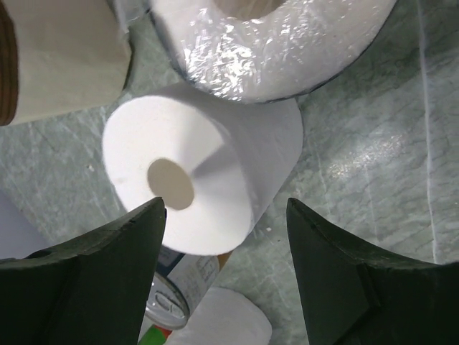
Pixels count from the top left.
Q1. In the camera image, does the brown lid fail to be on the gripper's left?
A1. no

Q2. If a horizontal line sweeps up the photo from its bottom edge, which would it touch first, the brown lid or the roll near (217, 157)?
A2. the roll

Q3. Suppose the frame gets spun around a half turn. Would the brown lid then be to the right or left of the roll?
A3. right

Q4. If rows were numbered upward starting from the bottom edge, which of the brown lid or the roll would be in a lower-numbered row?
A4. the roll

